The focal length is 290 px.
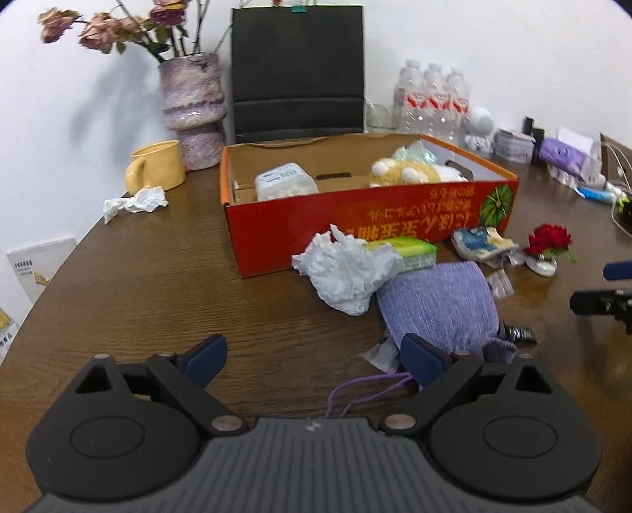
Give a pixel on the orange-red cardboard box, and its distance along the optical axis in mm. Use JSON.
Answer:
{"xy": [356, 221], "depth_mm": 252}

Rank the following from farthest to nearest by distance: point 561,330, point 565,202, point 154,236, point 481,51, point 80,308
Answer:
point 481,51 > point 565,202 > point 154,236 > point 80,308 > point 561,330

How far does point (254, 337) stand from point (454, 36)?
813mm

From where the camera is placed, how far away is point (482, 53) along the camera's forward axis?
54.5 centimetres

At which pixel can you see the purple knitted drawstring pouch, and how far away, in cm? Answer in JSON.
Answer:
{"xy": [439, 304], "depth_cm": 19.0}

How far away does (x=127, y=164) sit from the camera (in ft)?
2.008

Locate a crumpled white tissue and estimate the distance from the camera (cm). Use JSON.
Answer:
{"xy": [344, 272], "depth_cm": 20.9}

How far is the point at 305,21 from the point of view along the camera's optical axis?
16.37 inches

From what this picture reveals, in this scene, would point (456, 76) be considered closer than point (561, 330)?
No

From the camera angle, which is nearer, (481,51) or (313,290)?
(313,290)

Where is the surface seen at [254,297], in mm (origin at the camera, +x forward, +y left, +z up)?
(239, 49, -27)

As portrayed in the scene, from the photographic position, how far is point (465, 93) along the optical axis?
22.71 inches

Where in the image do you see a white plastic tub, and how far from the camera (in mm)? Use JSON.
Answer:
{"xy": [284, 186], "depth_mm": 320}

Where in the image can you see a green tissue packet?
(407,253)

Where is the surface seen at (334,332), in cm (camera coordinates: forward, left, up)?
(20.6, -1.4, -4.8)

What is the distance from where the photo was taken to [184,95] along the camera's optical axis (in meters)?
0.449

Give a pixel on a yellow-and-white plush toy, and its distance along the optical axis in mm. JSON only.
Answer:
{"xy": [411, 174], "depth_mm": 325}

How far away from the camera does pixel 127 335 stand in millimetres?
202

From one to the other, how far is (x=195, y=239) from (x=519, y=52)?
3.165ft

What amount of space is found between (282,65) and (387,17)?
0.309 meters

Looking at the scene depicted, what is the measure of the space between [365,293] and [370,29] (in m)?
0.646

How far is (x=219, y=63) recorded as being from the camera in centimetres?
50.3

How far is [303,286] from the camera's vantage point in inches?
9.78
